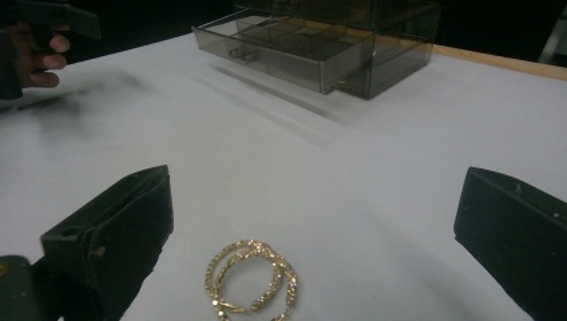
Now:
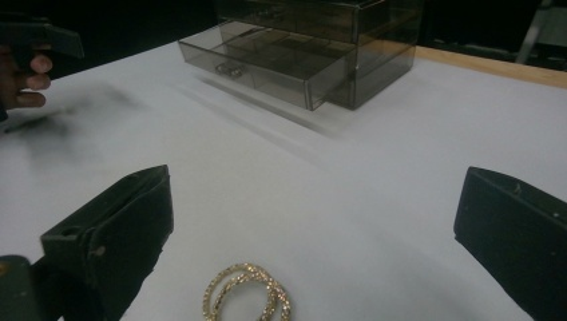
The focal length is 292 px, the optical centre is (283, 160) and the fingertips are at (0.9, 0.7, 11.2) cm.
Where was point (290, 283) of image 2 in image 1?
[297, 262]
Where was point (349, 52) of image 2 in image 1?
[366, 39]
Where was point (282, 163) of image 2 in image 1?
[293, 147]
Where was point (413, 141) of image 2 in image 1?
[428, 131]
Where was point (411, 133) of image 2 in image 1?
[426, 124]
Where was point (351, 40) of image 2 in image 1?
[368, 26]
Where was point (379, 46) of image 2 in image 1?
[397, 35]
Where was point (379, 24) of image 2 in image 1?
[397, 13]
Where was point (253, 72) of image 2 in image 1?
[267, 58]
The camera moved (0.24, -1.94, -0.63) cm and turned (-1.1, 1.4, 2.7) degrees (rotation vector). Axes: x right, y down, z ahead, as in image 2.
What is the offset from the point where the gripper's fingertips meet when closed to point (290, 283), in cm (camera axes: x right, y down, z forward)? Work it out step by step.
In image 1: (297, 262)
Lens distortion: small
With the camera's turn undone = (297, 262) rotated by (1.1, -1.4, -2.7) degrees = (294, 255)
Parallax in y = 255 - 283 = -28 px
Pixels from centre = 255 - 160 = 95 px
Depth = (focal length · move down - pixels from centre · move ahead) / parallax = (292 · (-1.94) - 95 · (-0.63)) / (-28) = (-566.48 - (-59.85)) / (-28) = -506.63 / (-28) = 18.1 cm
Right of the camera = (x - centre x) · depth / focal length = (290 - 283) · 18.1 / 292 = 0.4 cm
Down from the camera = (y - centre y) · depth / focal length = (283 - 160) · 18.1 / 292 = 7.6 cm
From the fingertips = (right, down, depth) - fingertips = (0.4, 7.6, 18.1) - (0.9, 0.7, 11.2) = (-0.5, 6.9, 6.9) cm
Between the fingers? no
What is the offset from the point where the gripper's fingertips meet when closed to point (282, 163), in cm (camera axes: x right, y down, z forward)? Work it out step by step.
In image 1: (293, 147)
Lens distortion: small
With the camera's turn undone = (293, 147) rotated by (1.1, -1.4, -2.7) degrees = (285, 141)
Parallax in y = 141 - 163 = -22 px
Pixels from centre = 141 - 160 = -19 px
Depth = (focal length · move down - pixels from centre · move ahead) / parallax = (292 · (-1.94) - (-19) · (-0.63)) / (-22) = (-566.48 - 11.97) / (-22) = -578.45 / (-22) = 26.3 cm
Right of the camera = (x - centre x) · depth / focal length = (282 - 283) · 26.3 / 292 = -0.1 cm
Down from the camera = (y - centre y) · depth / focal length = (163 - 160) · 26.3 / 292 = 0.3 cm
From the fingertips = (right, down, depth) - fingertips = (-0.1, 0.3, 26.3) - (0.9, 0.7, 11.2) = (-1.0, -0.4, 15.1) cm
Between the fingers? no
